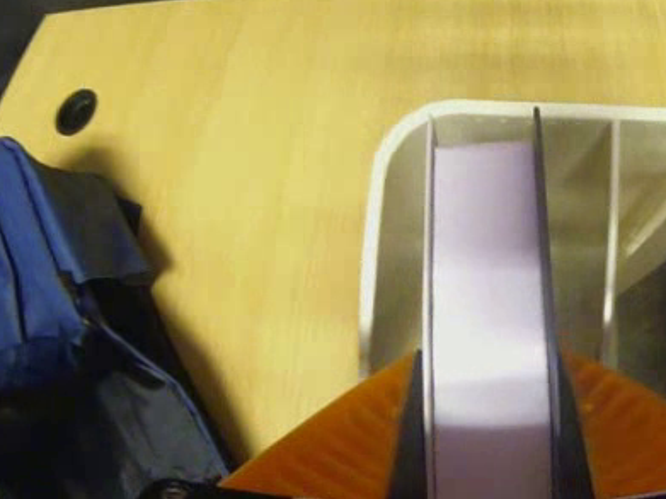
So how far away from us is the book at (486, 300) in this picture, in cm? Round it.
Approximately 13 cm

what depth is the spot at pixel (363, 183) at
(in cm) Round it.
Approximately 38 cm

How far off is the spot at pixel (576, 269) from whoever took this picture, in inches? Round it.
Approximately 12 in

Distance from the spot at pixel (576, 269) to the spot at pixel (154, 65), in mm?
Approximately 403 mm

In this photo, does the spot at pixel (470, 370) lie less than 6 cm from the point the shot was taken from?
No

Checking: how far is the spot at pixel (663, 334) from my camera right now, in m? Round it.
Approximately 0.18 m

